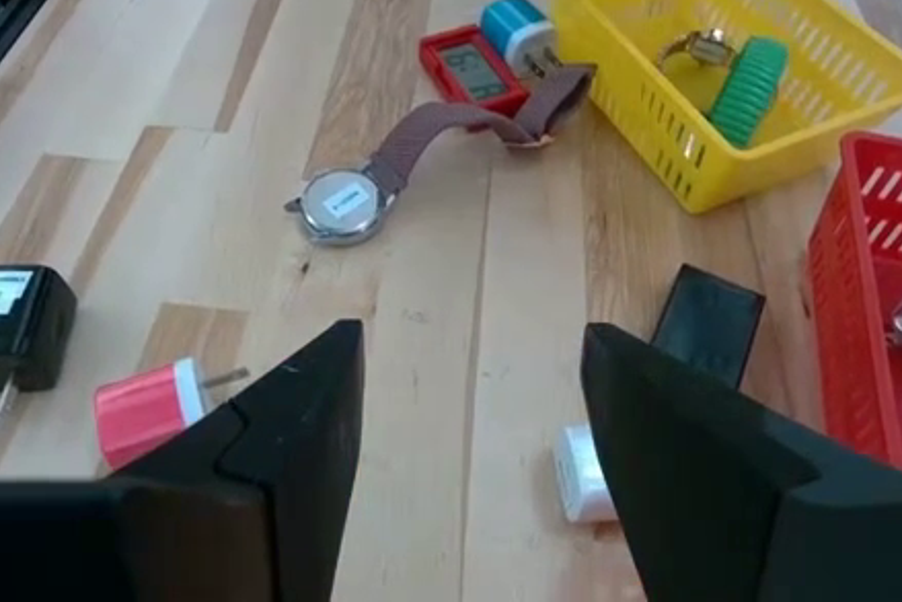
In a depth map coloured red for near and blue for far, would the blue roll be bluer than the black charger? Return JSON.
Answer: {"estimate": "yes"}
If the black charger were shoved to the right across the picture, would it head toward the edge or the middle? Return JSON.
Answer: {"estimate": "the middle"}
A point further along the ray from the black charger past the blue roll lies on which side of the blue roll, right or left? Return JSON.
Answer: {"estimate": "right"}
Were the two exactly the same model, which would appear tinier in this gripper's view, the black charger or the blue roll? Return JSON.
Answer: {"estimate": "the blue roll"}
Approaching the watch to sweep it apart from the blue roll: come at it from the left or right, in camera terms? Return JSON.
Answer: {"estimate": "right"}
